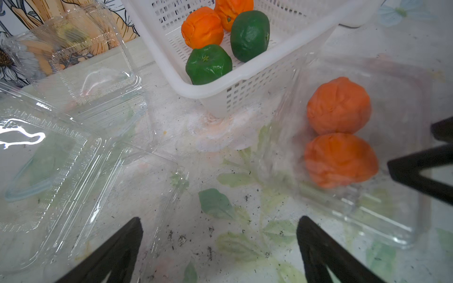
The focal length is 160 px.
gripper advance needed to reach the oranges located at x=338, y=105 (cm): 11.6
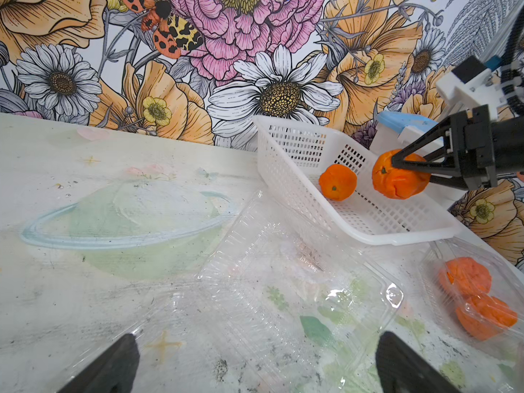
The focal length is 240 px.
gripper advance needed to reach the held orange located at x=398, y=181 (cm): 25.8
